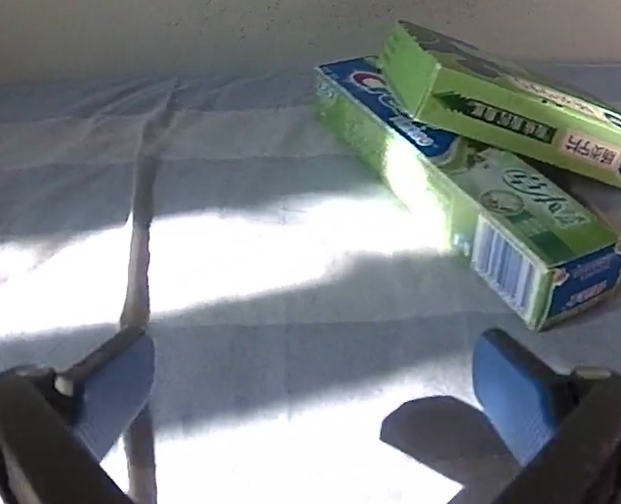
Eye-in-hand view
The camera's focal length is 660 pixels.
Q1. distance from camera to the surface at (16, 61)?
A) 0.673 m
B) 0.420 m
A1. B

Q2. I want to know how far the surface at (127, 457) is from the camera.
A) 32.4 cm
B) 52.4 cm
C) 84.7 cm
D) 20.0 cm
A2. D

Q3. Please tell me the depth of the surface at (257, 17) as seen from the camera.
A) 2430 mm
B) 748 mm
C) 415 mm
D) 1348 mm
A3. C

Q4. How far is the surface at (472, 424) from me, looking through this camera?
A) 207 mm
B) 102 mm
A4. A

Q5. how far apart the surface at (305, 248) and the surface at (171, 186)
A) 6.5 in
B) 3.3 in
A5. B

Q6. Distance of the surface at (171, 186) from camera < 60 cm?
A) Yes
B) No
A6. A

